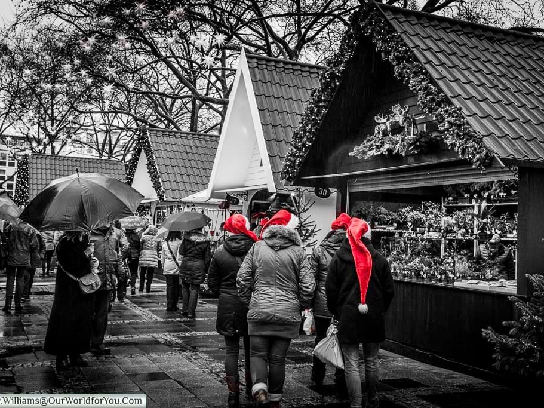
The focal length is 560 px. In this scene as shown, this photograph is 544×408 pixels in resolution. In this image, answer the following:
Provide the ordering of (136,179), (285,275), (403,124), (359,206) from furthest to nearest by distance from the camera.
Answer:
(136,179)
(359,206)
(403,124)
(285,275)

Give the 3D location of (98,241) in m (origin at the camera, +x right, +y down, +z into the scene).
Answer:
(-2.55, 0.54, 8.25)

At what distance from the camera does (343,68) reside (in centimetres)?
866

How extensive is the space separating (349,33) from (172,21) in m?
9.99

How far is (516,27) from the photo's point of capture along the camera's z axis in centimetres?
1477

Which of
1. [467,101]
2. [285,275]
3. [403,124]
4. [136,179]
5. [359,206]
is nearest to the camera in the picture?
[285,275]

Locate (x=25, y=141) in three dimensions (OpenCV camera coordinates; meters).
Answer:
(-14.34, -3.64, 32.57)

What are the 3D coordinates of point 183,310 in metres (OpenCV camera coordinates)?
(-1.83, 2.19, 11.54)

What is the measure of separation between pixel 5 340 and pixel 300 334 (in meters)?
4.77

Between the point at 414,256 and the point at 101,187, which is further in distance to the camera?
the point at 414,256

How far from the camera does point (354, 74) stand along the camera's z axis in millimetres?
8877

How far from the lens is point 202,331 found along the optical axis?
982 centimetres

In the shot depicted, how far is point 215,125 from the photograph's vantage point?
24.9m

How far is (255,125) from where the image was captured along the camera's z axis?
1187cm

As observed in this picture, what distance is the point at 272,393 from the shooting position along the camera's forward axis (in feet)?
17.0

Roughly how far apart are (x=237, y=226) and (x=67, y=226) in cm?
202

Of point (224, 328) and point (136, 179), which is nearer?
point (224, 328)

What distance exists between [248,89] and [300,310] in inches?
306

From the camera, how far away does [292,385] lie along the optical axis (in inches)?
255

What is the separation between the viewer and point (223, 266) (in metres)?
5.80

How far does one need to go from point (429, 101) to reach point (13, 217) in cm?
815

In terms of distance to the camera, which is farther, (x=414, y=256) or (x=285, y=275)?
(x=414, y=256)

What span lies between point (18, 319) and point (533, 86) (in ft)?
31.4
